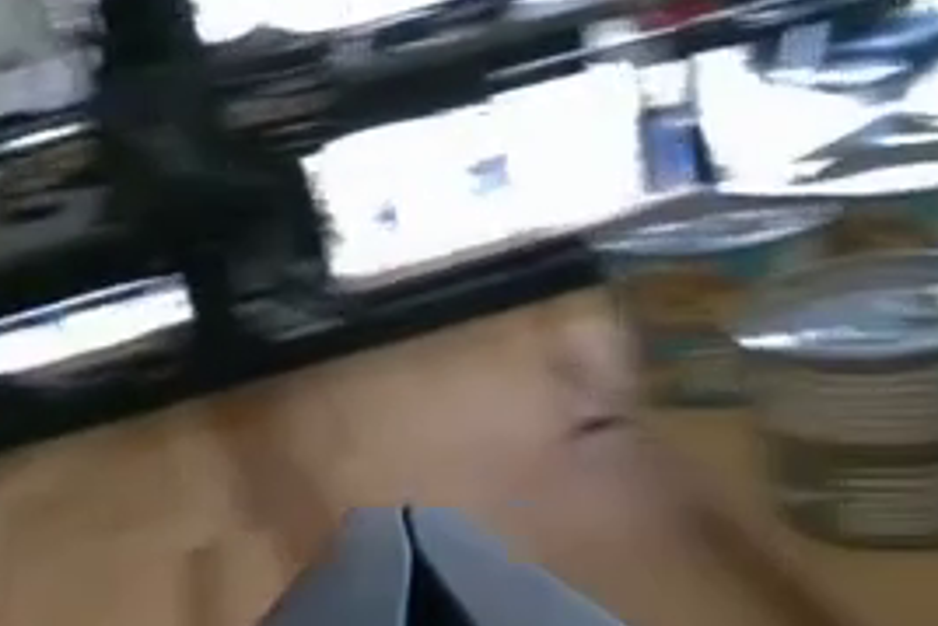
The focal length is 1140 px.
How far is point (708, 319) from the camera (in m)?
0.438
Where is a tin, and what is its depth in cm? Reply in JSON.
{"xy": [698, 246], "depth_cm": 43.0}
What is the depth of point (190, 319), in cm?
77.0
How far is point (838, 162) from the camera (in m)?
0.468
